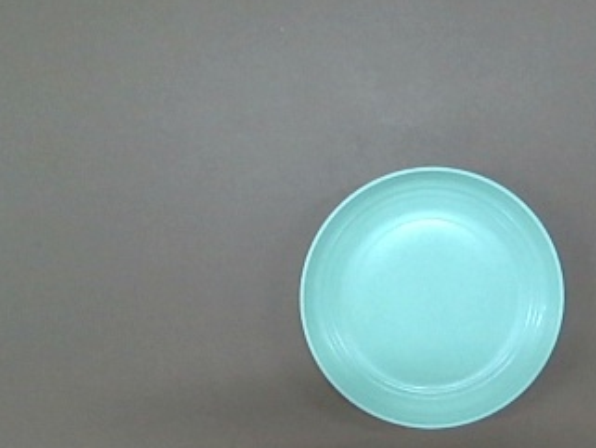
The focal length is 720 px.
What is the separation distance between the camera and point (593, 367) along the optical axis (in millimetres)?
540

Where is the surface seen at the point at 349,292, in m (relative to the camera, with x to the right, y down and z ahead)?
(0.041, 0.054, 0.555)

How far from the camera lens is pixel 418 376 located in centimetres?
54.9

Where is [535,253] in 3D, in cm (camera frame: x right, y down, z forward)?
(17.9, 2.2, 52.6)

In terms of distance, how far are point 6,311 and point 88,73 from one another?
197 millimetres

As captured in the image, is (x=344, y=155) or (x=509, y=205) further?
(x=344, y=155)

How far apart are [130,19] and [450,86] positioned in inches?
9.74

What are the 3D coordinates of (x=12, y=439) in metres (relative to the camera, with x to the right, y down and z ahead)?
(-0.230, 0.175, 0.593)

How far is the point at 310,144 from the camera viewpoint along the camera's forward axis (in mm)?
564

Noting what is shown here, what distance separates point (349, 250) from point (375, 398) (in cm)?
11.6

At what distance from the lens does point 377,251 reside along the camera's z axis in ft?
1.816

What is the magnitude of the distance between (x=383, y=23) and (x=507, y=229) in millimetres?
182

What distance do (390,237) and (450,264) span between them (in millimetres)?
51

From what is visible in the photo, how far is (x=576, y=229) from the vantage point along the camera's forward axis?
541 mm

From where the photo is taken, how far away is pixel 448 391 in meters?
0.541

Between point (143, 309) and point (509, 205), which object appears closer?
point (509, 205)

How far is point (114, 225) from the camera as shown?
58.2 centimetres

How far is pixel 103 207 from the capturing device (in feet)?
1.910

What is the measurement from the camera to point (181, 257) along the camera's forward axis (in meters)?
0.576

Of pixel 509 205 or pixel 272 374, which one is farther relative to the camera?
pixel 272 374

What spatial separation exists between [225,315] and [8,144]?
213mm
